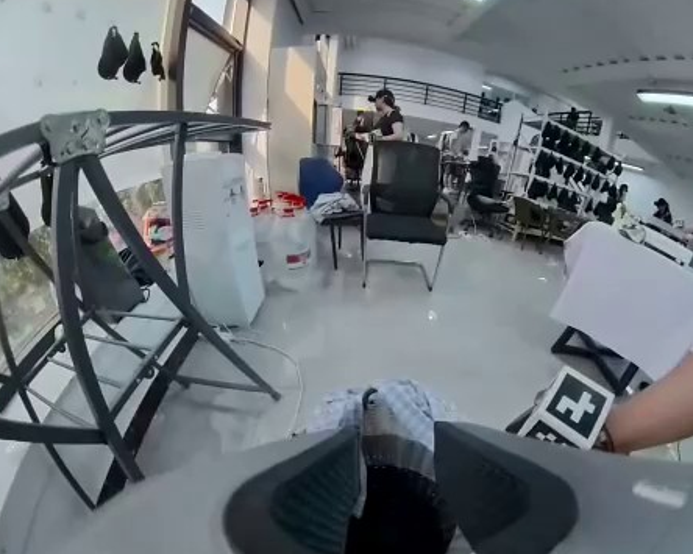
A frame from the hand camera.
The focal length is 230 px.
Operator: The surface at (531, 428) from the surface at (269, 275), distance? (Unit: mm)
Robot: 1613 mm
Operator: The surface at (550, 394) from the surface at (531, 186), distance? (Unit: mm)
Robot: 3733 mm
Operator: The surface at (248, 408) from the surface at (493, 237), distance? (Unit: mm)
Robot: 3496 mm
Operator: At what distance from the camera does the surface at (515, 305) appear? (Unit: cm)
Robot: 144.5 cm
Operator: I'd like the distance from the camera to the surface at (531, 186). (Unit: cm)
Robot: 264.7 cm
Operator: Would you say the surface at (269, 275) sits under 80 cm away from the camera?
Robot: no
